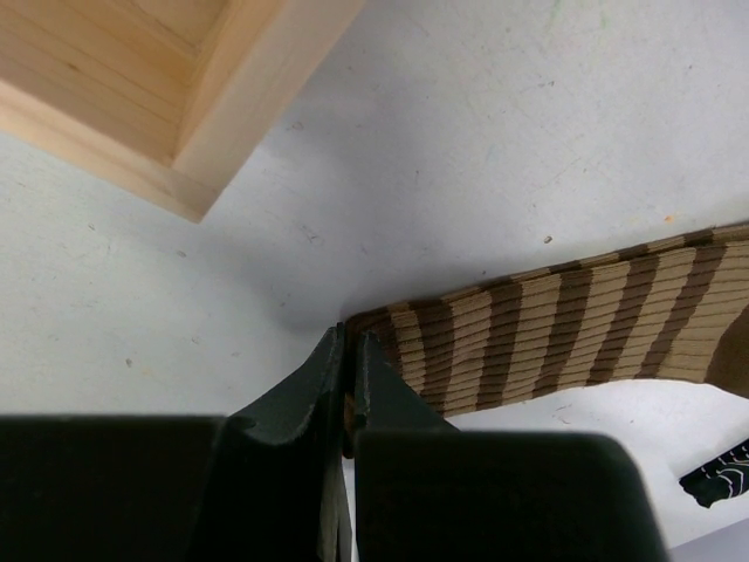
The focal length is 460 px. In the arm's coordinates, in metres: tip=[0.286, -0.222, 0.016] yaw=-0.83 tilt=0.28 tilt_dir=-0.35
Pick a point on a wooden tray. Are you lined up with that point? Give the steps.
Wooden tray: at (155, 94)
Going straight down, the gripper lands at: (348, 317)
Gap right in the image ≈ -0.032 m
Gap up in the image ≈ 0.091 m
Image right, in the arm's axes = (cos(yaw), sin(yaw)) = (cos(-0.83), sin(-0.83)) = (0.675, -0.738)
Image up, in the arm's axes = (-sin(yaw), cos(yaw)) = (0.738, 0.675)
Move = gap right × image right + gap up × image up = -0.032 × (0.675, -0.738) + 0.091 × (0.738, 0.675) = (0.046, 0.085) m
Goal = tip + move = (0.286, -0.222) + (0.046, 0.085) = (0.332, -0.137) m
Distance to move = √(0.046² + 0.085²) = 0.097 m
Lined up (within 0.02 m)? 0.097 ≥ 0.02, so no
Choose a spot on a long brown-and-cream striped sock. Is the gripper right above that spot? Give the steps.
Long brown-and-cream striped sock: at (646, 310)
Going straight down, the gripper lands at: (348, 317)
Gap right in the image ≈ 0.117 m
Gap up in the image ≈ -0.013 m
Image right, in the arm's axes = (cos(yaw), sin(yaw)) = (cos(-0.83), sin(-0.83)) = (0.675, -0.738)
Image up, in the arm's axes = (-sin(yaw), cos(yaw)) = (0.738, 0.675)
Move = gap right × image right + gap up × image up = 0.117 × (0.675, -0.738) + (-0.013) × (0.738, 0.675) = (0.069, -0.095) m
Goal = tip + move = (0.286, -0.222) + (0.069, -0.095) = (0.355, -0.317) m
Distance to move = √(0.069² + (-0.095)²) = 0.117 m
Lined up (within 0.02 m)? 0.117 ≥ 0.02, so no
